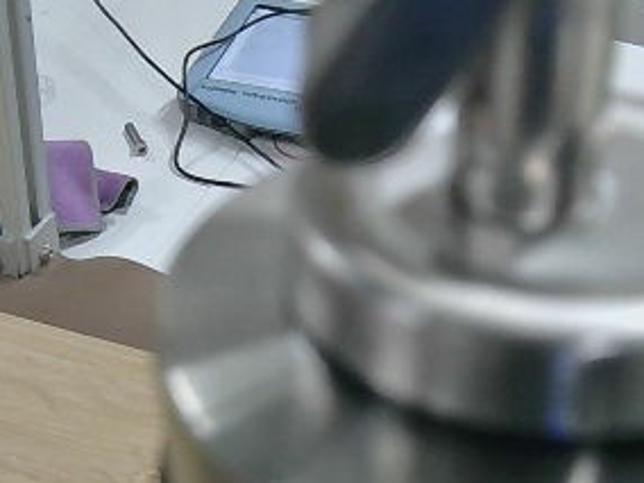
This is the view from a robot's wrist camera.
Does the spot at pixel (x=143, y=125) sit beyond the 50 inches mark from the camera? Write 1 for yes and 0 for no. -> 0
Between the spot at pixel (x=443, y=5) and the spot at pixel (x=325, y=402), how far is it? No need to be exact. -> 4 inches
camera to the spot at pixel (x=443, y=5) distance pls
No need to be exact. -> 6 inches
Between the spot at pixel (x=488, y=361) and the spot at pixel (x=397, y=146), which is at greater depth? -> the spot at pixel (x=488, y=361)
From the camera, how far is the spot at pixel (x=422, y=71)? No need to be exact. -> 6 inches
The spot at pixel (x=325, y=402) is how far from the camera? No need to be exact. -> 8 inches
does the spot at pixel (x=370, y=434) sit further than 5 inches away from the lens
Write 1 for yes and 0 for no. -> 1
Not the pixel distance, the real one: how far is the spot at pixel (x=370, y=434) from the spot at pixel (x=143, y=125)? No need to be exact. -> 28 inches
